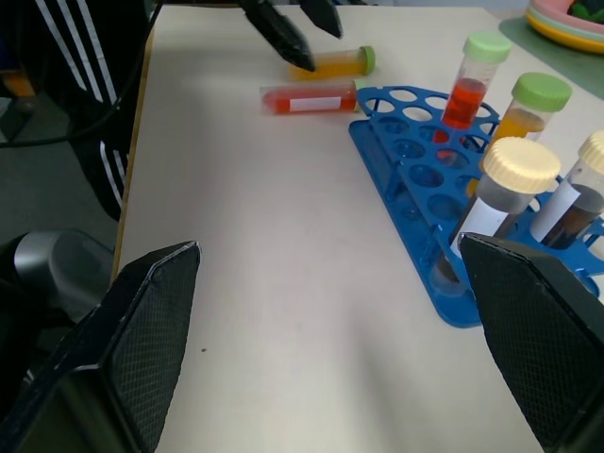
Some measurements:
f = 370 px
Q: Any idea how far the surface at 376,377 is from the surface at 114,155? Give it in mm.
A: Around 752 millimetres, point to point.
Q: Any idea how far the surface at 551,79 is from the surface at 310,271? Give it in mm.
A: Around 214 millimetres, point to point.
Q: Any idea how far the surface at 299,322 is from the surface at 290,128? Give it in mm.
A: Around 223 millimetres, point to point.
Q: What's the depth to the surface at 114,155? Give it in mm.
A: Close to 784 millimetres.
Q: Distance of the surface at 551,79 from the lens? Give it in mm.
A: About 252 millimetres.
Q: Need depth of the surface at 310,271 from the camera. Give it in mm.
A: 275 millimetres, roughly.
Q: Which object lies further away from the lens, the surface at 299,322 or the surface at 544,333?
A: It would be the surface at 299,322.
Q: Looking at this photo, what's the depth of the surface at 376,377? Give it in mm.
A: It's roughly 225 millimetres from the lens.
